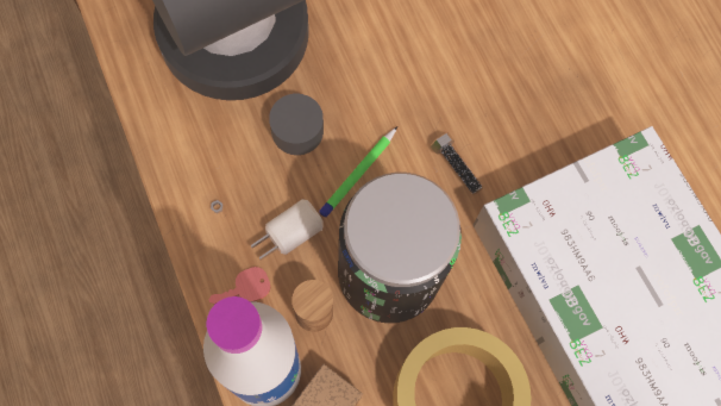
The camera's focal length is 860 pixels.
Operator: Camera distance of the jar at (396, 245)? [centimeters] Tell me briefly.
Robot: About 58.4 cm from the camera.
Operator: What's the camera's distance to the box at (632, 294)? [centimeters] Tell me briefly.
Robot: 66.8 cm or so.
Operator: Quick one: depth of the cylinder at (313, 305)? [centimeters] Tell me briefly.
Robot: Estimated at 66.4 cm.
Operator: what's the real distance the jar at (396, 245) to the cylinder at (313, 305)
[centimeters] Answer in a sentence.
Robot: I get 11.2 cm.
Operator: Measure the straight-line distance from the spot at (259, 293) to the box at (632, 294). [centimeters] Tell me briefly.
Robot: Around 30.0 cm.
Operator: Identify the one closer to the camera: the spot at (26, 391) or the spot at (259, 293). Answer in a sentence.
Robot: The closer one is the spot at (259, 293).
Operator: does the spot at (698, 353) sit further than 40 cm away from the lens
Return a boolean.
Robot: true
